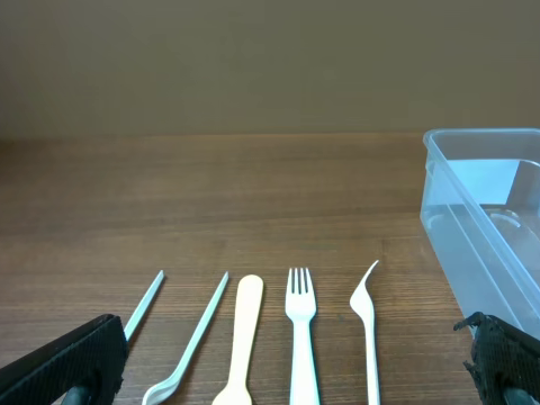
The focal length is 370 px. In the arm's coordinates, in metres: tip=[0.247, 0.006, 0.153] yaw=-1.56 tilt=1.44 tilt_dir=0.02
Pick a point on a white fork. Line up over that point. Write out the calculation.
White fork: pixel (298, 293)
Where the gripper would land: below the picture
Offset right in the picture: about -0.004 m
Offset up in the picture: about 0.164 m
Picture right, in the arm's axes = (cos(yaw), sin(yaw)) = (cos(-1.56), sin(-1.56)) = (0.011, -1.000)
Picture up, in the arm's axes = (-sin(yaw), cos(yaw)) = (1.000, 0.011)
Move = offset right * picture right + offset up * picture up = -0.004 * (0.011, -1.000) + 0.164 * (1.000, 0.011) = (0.164, 0.006) m
New position = tip + move = (0.247, 0.006) + (0.164, 0.006) = (0.411, 0.012) m
Distance to move = sqrt(0.164^2 + 0.006^2) = 0.164 m
Lined up before moving (within 0.02 m)? 0.164 >= 0.02, so no
